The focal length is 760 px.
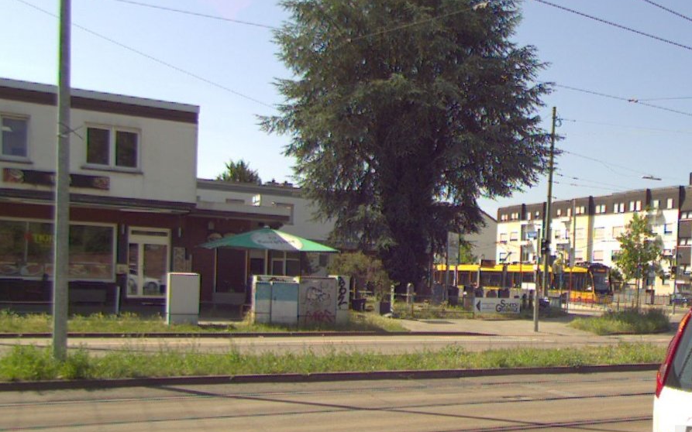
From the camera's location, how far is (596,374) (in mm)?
12077

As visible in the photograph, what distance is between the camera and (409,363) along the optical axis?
11.8m

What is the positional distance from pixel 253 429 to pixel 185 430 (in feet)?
2.01

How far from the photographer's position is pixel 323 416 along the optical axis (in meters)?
8.07

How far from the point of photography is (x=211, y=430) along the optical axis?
7.28m

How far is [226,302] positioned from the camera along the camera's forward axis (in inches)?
1137

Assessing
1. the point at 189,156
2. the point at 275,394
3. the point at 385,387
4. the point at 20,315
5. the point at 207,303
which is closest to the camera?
the point at 275,394

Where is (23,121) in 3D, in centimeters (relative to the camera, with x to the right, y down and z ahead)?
(-1002, -276, 2654)

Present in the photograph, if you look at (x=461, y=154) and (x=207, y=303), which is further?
(x=461, y=154)

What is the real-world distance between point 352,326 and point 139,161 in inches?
389

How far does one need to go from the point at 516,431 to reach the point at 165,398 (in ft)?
13.8

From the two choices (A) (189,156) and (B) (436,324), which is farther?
(A) (189,156)

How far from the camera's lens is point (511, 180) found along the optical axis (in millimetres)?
41737

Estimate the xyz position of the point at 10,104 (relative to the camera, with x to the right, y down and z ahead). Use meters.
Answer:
(-10.27, -3.20, 26.27)

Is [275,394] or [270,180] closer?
[275,394]

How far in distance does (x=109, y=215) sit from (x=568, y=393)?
22413 mm

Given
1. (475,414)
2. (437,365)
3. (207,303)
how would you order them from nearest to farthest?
1. (475,414)
2. (437,365)
3. (207,303)

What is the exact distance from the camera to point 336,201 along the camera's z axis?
126ft

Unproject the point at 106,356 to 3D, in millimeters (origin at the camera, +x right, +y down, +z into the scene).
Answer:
(-3188, 1855, 10794)

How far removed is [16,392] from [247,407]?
2811mm

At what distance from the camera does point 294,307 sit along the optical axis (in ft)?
75.6

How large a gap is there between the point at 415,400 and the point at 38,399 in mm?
4264

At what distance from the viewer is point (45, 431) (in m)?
7.16
